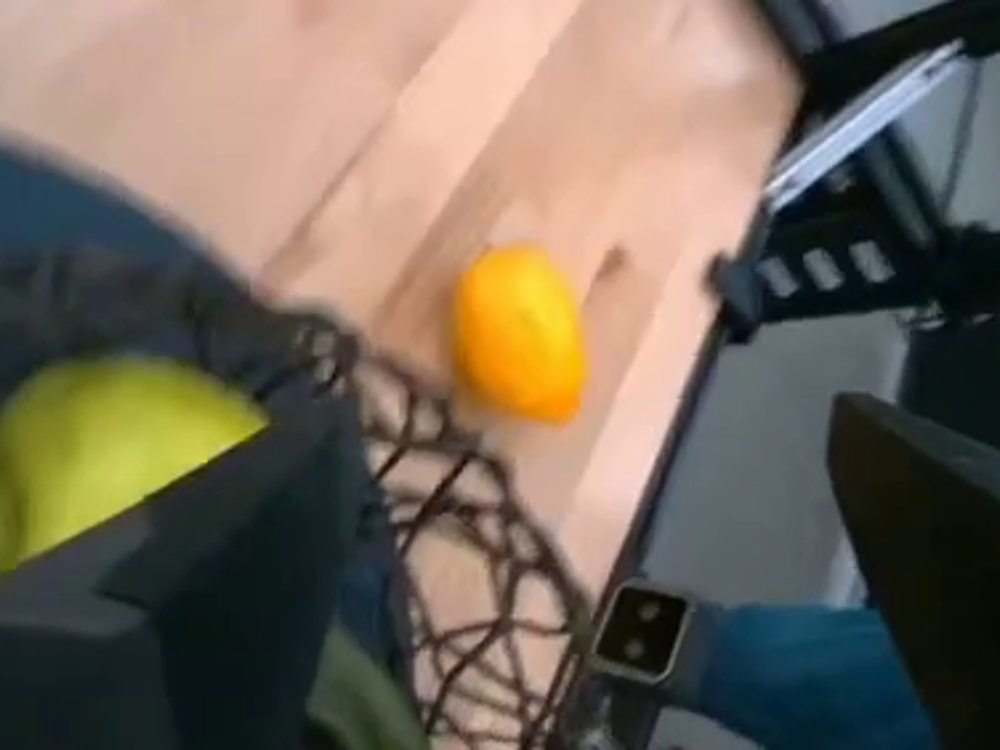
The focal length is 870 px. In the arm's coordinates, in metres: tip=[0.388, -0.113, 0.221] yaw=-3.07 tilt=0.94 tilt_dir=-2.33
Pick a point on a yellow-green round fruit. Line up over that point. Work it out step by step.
Yellow-green round fruit: at (113, 424)
Spot straight below the gripper: (36, 469)
Offset right in the image ≈ -0.011 m (measured in the arm's xy plane; from this camera angle, the point appears right of the landing spot)
Offset up in the image ≈ 0.009 m
Image right, in the arm's axes = (cos(yaw), sin(yaw)) = (cos(-3.07), sin(-3.07)) = (-0.997, -0.072)
Image up, in the arm's axes = (-sin(yaw), cos(yaw)) = (0.072, -0.997)
Move = offset right × image right + offset up × image up = -0.011 × (-0.997, -0.072) + 0.009 × (0.072, -0.997) = (0.012, -0.008) m
Goal = tip + move = (0.388, -0.113) + (0.012, -0.008) = (0.400, -0.121) m
Length of the move = √(0.012² + (-0.008)²) = 0.014 m
Lined up before moving (within 0.02 m)? 0.014 < 0.02, so yes
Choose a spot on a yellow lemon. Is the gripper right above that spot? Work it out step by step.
Yellow lemon: at (514, 299)
Spot straight below the gripper: (36, 469)
Offset right in the image ≈ 0.157 m
Offset up in the image ≈ 0.071 m
Image right, in the arm's axes = (cos(yaw), sin(yaw)) = (cos(-3.07), sin(-3.07)) = (-0.997, -0.072)
Image up, in the arm's axes = (-sin(yaw), cos(yaw)) = (0.072, -0.997)
Move = offset right × image right + offset up × image up = 0.157 × (-0.997, -0.072) + 0.071 × (0.072, -0.997) = (-0.151, -0.082) m
Goal = tip + move = (0.388, -0.113) + (-0.151, -0.082) = (0.237, -0.195) m
Length of the move = √((-0.151)² + (-0.082)²) = 0.172 m
Lined up (within 0.02 m)? 0.172 ≥ 0.02, so no
